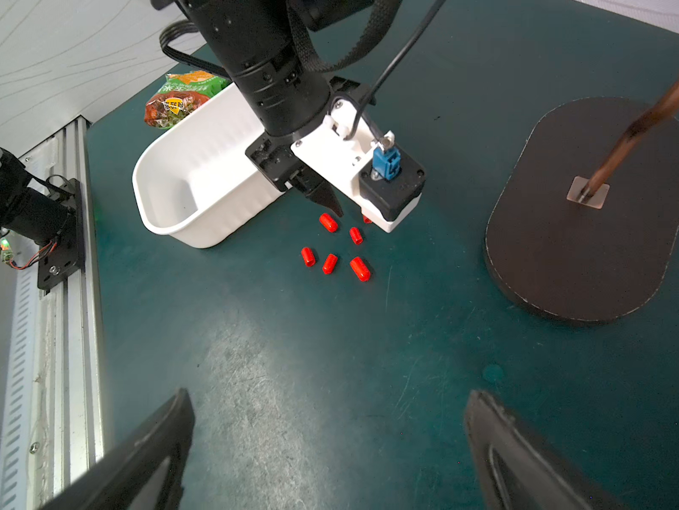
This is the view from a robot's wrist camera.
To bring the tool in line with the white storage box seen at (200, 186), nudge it left.
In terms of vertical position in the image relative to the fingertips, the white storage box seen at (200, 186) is further up.
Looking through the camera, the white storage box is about 43.4 centimeters away.
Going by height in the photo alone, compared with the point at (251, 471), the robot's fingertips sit higher.
